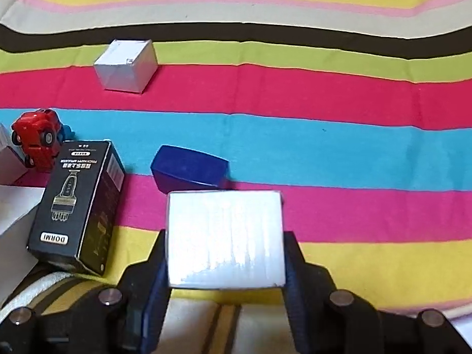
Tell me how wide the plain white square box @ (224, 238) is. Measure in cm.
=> about 3.7 cm
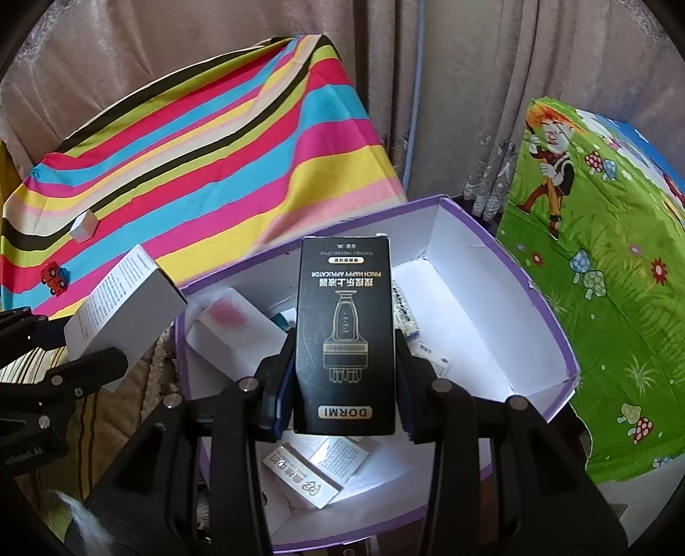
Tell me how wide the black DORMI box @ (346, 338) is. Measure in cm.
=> about 3.6 cm
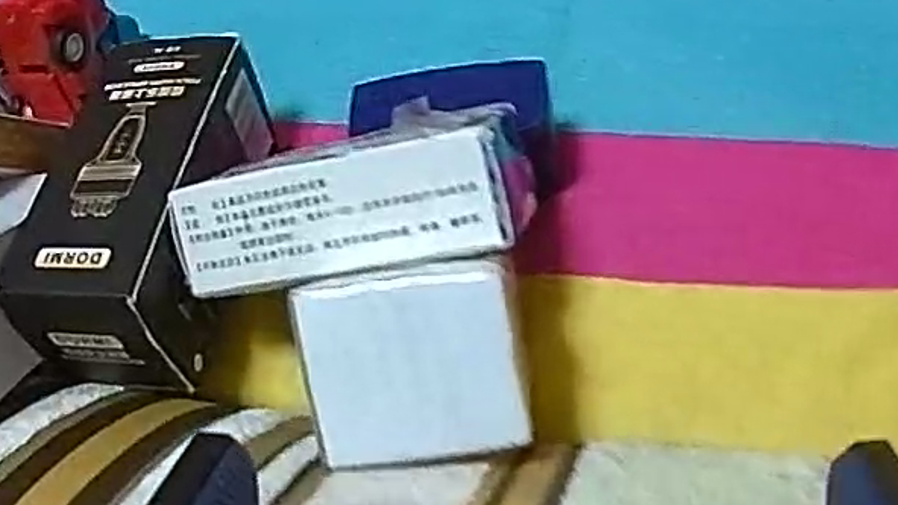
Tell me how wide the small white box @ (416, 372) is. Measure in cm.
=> about 4.0 cm
